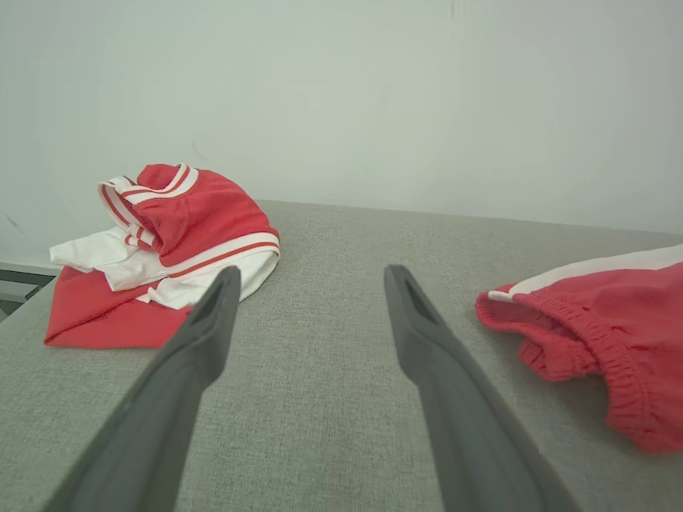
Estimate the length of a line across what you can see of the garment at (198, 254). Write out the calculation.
Real span ≈ 18.2 cm
Edges: (53, 258), (278, 252)
Span in pixels = √((278 − 53)² + (258 − 252)²) = 225 px
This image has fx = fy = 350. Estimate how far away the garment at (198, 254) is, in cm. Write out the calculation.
Distance = focal length × real span ÷ span in pixels = 350 × 18.2 ÷ 225 = 28.3 cm
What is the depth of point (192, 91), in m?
0.591
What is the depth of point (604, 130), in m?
0.531
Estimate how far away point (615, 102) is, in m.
0.509
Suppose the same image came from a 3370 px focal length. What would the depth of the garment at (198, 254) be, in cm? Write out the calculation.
Distance = focal length × real span ÷ span in pixels = 3370 × 18.2 ÷ 225 = 272.6 cm
